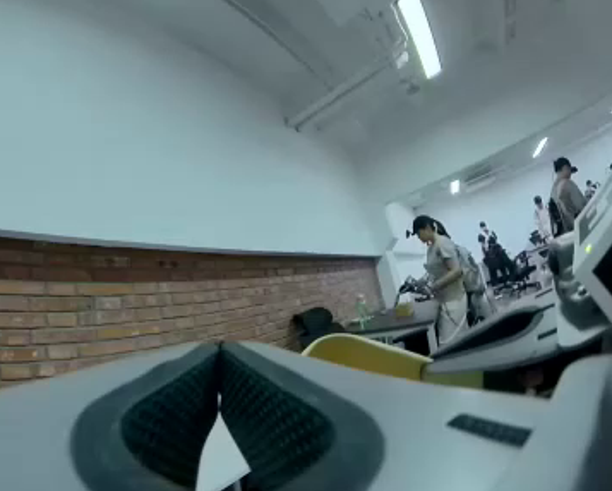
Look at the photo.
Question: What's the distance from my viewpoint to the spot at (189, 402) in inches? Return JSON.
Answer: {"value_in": 3.3}

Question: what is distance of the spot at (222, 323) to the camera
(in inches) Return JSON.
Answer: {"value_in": 50.0}

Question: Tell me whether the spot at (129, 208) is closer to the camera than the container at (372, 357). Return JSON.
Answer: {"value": false}

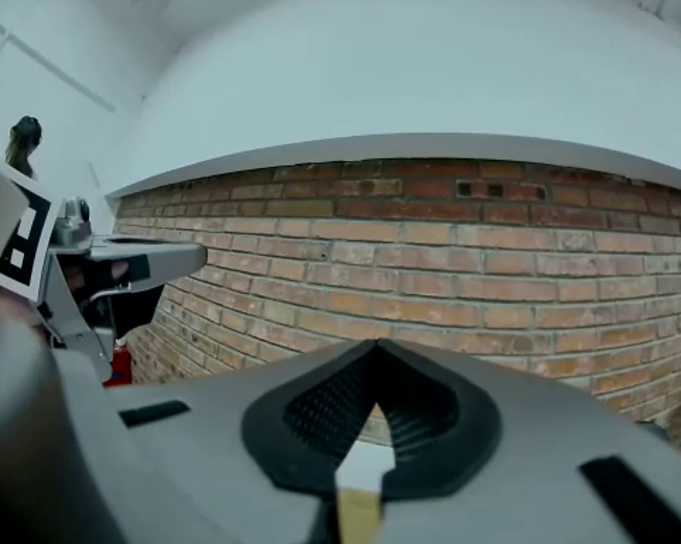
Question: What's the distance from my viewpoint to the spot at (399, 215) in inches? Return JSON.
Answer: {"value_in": 18.4}

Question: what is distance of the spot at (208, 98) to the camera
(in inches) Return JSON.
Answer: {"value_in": 25.2}

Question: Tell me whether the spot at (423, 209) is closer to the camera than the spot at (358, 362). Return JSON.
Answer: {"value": false}

